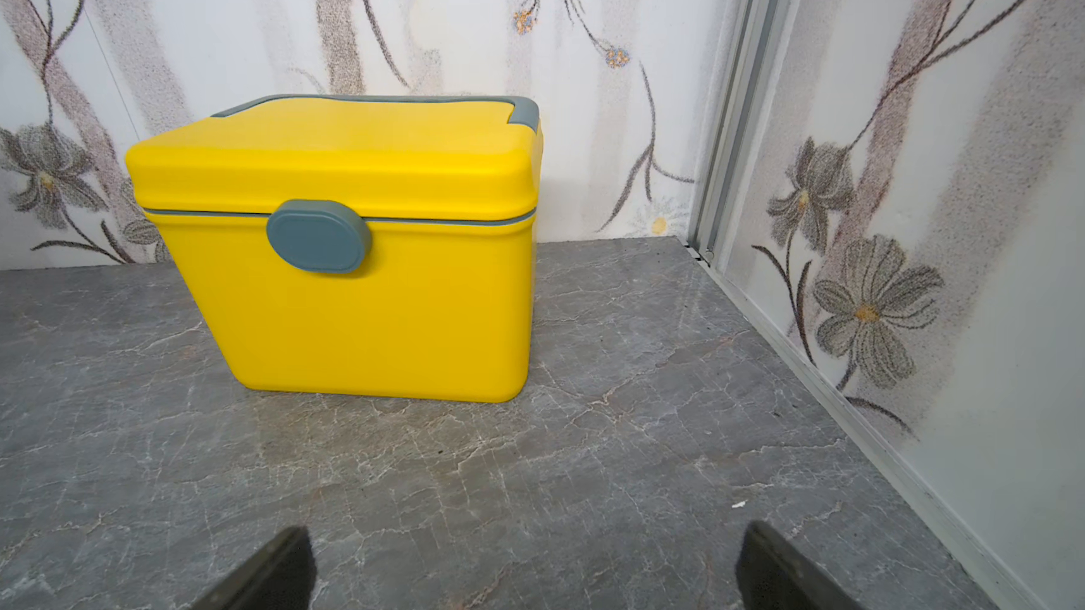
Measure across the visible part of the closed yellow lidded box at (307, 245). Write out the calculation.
Real size ≈ 19.7 cm
Opposite edges: (166, 242), (534, 250)
Apparent size = √((534 - 166)² + (250 - 242)²) = 368 px
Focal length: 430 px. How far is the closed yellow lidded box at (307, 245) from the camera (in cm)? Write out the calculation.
Depth = focal length × real size / apparent size = 430 × 19.7 / 368 = 23.0 cm
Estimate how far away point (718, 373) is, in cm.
30.3
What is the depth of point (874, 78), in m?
0.32
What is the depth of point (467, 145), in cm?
20.6
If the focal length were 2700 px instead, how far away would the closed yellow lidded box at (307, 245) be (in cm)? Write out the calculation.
Depth = focal length × real size / apparent size = 2700 × 19.7 / 368 = 144.5 cm
